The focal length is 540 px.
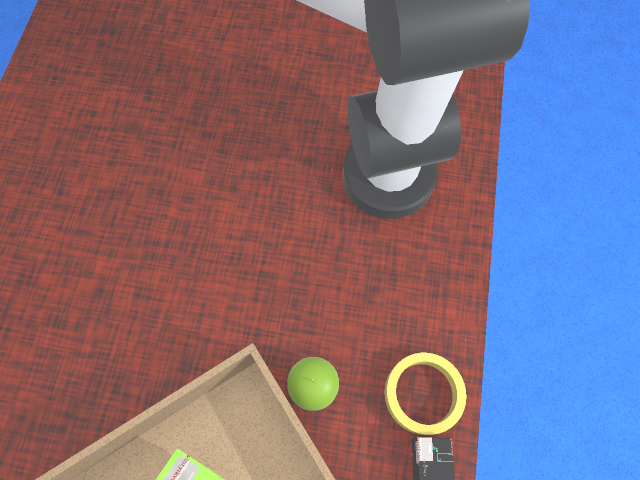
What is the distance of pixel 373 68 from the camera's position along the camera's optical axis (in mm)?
874

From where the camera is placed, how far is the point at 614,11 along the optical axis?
1.872 metres

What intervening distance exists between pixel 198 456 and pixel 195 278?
22.9cm

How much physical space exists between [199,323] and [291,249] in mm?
160

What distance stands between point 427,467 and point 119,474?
36.8cm

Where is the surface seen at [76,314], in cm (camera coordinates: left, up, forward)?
(32.7, -10.0, 72.7)

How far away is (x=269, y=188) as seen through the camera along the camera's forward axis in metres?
0.796

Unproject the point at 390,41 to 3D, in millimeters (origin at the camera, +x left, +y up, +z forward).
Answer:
(-60, 169, 461)

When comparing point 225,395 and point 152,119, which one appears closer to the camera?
point 225,395

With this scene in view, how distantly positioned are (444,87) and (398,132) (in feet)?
0.317

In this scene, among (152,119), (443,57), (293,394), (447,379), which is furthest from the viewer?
(152,119)

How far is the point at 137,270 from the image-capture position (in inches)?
29.52

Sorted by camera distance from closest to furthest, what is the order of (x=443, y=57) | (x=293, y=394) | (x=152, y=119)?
(x=443, y=57) < (x=293, y=394) < (x=152, y=119)

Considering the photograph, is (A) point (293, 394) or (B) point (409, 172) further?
(B) point (409, 172)

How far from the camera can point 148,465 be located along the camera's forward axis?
660 millimetres

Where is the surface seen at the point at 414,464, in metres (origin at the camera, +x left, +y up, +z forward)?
(-0.114, -0.271, 0.653)

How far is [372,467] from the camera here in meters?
0.664

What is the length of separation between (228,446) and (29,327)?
1.019 ft

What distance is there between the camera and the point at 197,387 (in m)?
0.629

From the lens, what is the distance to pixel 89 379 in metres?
0.698

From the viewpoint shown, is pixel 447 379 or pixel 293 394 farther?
pixel 447 379

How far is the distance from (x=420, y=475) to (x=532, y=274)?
1.046 metres

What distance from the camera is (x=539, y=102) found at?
5.700ft
